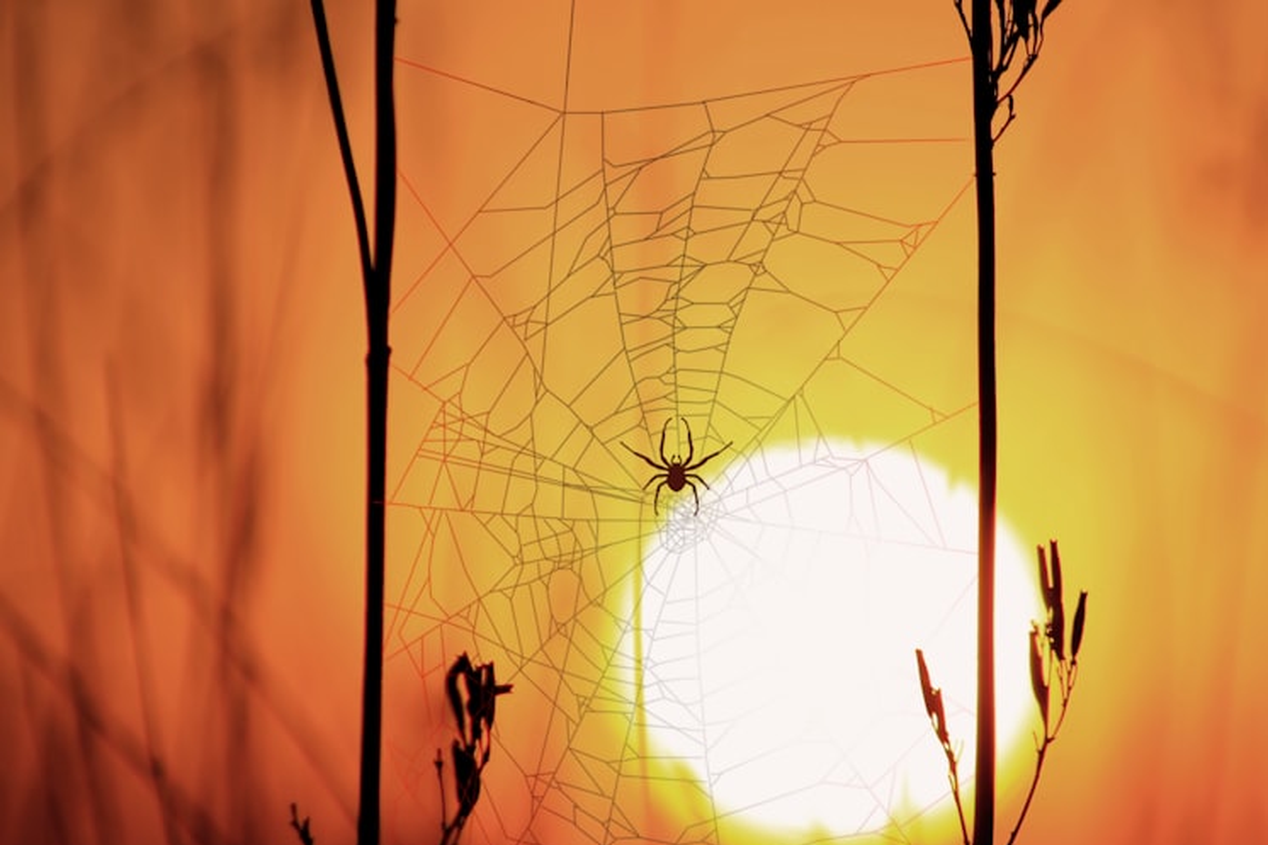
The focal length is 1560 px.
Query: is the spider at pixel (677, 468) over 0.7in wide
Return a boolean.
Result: True
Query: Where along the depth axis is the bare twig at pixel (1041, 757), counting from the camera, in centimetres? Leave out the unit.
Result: 38.6
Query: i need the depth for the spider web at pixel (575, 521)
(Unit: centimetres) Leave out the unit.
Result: 52.3
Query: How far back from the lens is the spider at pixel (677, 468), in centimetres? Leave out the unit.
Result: 50.7
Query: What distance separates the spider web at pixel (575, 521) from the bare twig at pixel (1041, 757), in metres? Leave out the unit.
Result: 0.204
